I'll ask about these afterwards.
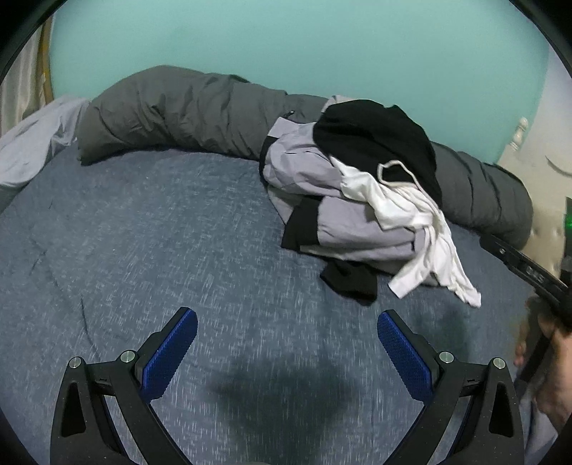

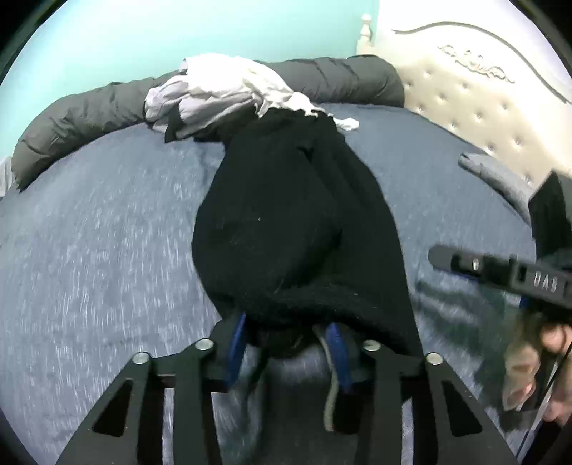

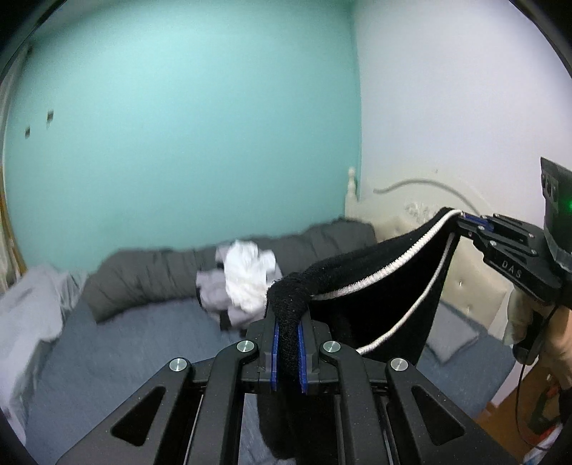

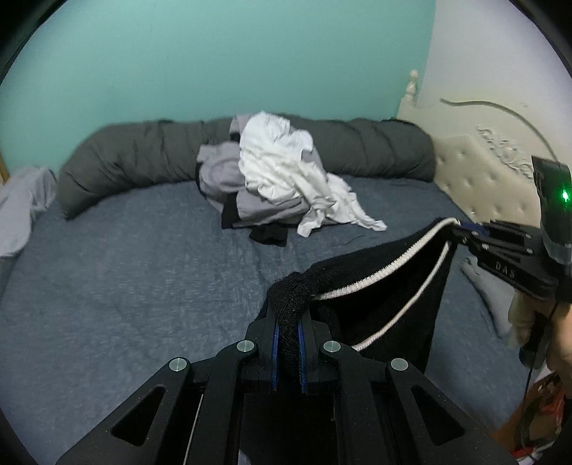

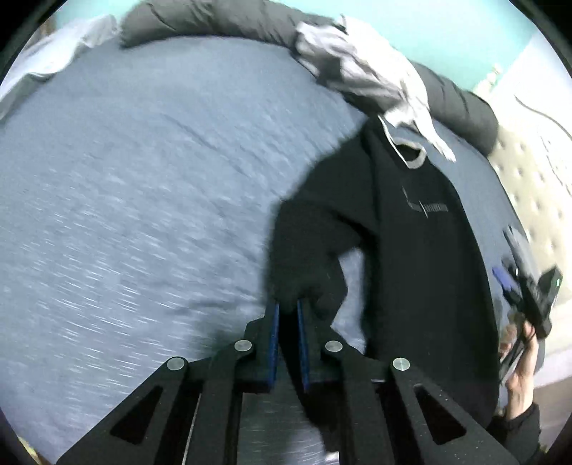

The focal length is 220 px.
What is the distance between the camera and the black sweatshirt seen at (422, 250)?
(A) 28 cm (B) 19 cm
A
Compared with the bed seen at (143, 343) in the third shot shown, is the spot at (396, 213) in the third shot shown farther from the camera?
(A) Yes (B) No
A
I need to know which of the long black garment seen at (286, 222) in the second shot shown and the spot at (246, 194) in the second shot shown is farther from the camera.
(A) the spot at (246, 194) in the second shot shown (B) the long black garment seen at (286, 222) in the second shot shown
A
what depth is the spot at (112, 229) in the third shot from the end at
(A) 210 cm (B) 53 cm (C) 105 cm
C
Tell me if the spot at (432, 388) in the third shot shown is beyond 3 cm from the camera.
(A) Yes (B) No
A
